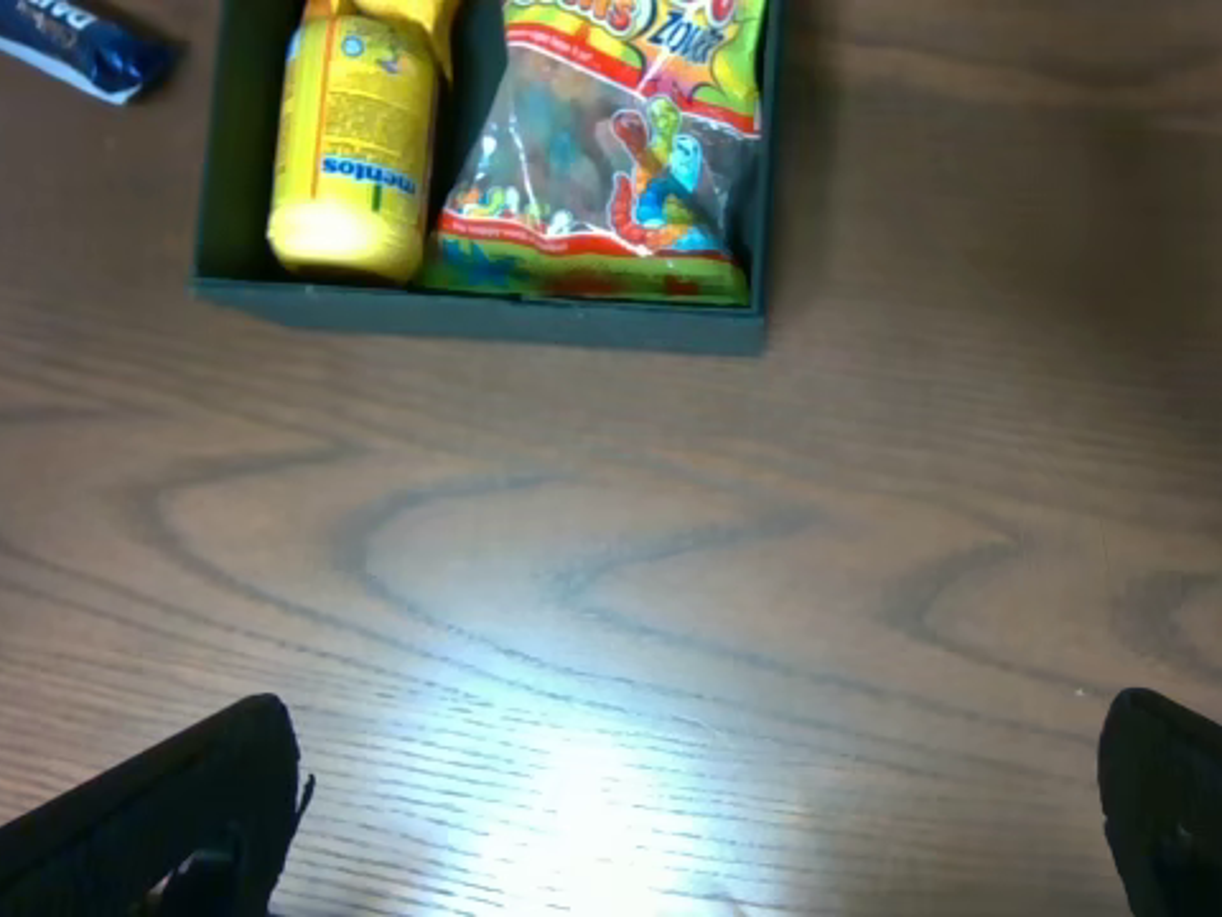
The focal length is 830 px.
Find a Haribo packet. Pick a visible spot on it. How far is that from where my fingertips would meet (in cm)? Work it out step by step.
Where the fingertips would meet: at (683, 758), depth ≈ 9.5 cm
Haribo packet: at (586, 207), depth ≈ 31.3 cm
Forward = object depth - fingertip depth = 31.3 - 9.5 = 21.8 cm
Right of the fingertips ≈ -3.7 cm
Down from the fingertips ≈ -12.8 cm
Total distance = sqrt(forward^2 + right^2 + down^2) = sqrt(21.8^2 + (-3.7)^2 + (-12.8)^2) = 25.5 cm
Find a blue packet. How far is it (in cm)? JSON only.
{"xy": [77, 47], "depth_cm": 34.6}
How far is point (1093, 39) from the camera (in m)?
0.342
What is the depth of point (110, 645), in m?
0.358
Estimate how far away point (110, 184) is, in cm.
36.7
